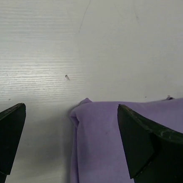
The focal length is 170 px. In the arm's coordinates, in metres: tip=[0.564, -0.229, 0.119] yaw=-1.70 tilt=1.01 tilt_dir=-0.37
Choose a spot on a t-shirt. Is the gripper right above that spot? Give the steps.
T-shirt: at (101, 142)
Going straight down, the gripper lands at: (49, 105)
Offset right in the image ~ 0.069 m
Offset up in the image ~ -0.052 m
Image right, in the arm's axes = (cos(yaw), sin(yaw)) = (cos(-1.70), sin(-1.70)) = (-0.129, -0.992)
Image up, in the arm's axes = (-sin(yaw), cos(yaw)) = (0.992, -0.129)
Move = offset right * image right + offset up * image up = 0.069 * (-0.129, -0.992) + (-0.052) * (0.992, -0.129) = (-0.060, -0.062) m
Target = tip + move = (0.564, -0.229) + (-0.060, -0.062) = (0.504, -0.291) m
Length of the move = sqrt((-0.060)**2 + (-0.062)**2) = 0.086 m
Lined up (within 0.02 m)? 0.086 >= 0.02, so no
